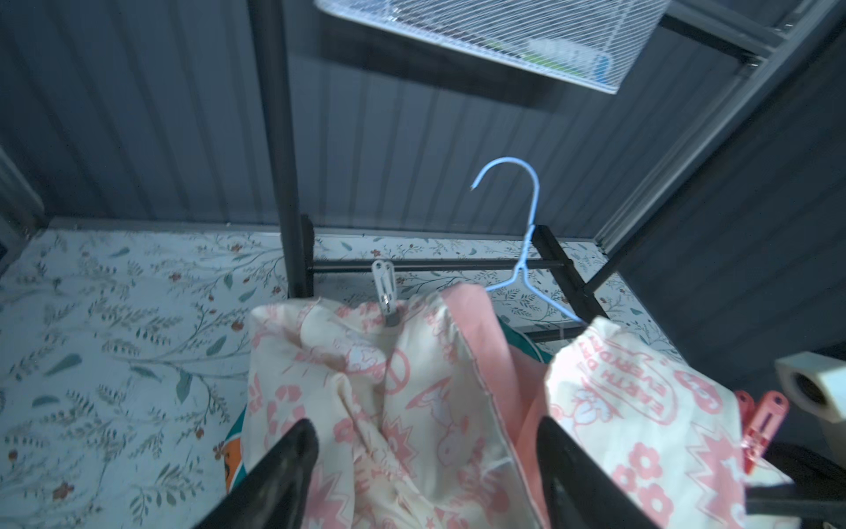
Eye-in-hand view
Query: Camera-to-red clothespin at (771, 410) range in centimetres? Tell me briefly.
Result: I'd say 20.3 centimetres.
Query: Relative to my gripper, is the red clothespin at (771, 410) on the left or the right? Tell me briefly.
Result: My answer: right.
